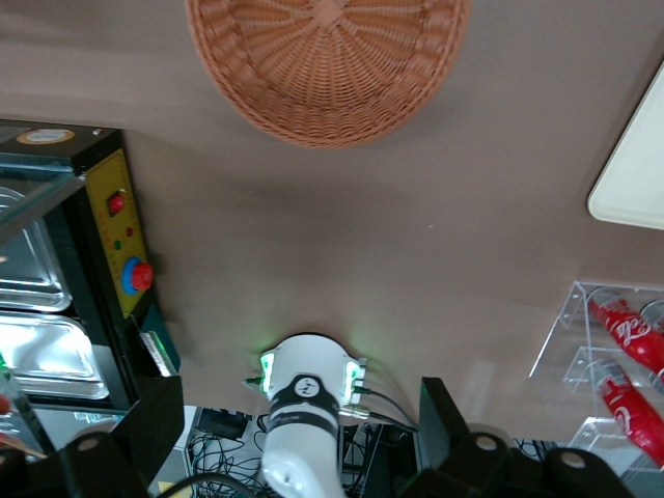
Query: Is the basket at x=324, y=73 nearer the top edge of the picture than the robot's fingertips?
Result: yes
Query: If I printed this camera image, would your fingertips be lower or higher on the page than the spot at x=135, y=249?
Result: lower
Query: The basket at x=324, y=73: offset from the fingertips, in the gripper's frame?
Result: right by 0.1 inches, then up by 8.4 inches, then forward by 14.1 inches
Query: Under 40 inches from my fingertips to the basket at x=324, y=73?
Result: yes
